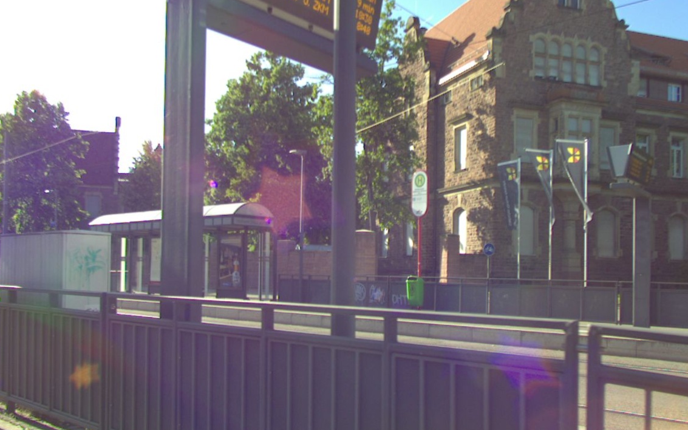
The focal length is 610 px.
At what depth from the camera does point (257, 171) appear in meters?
51.9

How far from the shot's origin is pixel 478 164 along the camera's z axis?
33.8 m

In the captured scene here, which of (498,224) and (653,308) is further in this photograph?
(498,224)

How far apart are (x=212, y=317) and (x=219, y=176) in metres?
33.7

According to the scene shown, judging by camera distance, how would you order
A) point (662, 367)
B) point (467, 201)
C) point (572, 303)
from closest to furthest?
point (662, 367) < point (572, 303) < point (467, 201)

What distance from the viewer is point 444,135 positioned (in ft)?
123

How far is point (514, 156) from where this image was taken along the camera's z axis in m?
32.9

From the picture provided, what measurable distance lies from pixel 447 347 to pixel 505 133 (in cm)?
2321

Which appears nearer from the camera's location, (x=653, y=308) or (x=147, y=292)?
(x=147, y=292)

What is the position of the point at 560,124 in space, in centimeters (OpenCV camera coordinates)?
(1148, -464, 3297)

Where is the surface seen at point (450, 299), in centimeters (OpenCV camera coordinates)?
(262, 202, 1496)

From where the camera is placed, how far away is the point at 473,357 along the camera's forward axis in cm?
1005

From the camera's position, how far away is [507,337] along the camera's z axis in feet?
37.9

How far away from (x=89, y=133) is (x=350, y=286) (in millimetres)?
83640

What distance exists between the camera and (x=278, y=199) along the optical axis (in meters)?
46.5

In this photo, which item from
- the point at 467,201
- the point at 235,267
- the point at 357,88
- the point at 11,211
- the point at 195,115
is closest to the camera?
the point at 357,88

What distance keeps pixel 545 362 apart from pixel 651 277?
391cm

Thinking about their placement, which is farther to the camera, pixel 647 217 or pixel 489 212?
pixel 489 212

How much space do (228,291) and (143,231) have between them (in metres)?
3.60

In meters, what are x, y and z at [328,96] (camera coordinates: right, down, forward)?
(-0.07, -0.50, 2.67)

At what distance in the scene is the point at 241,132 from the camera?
50.1 metres

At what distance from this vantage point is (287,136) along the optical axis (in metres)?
55.0

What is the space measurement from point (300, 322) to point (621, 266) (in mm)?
26307
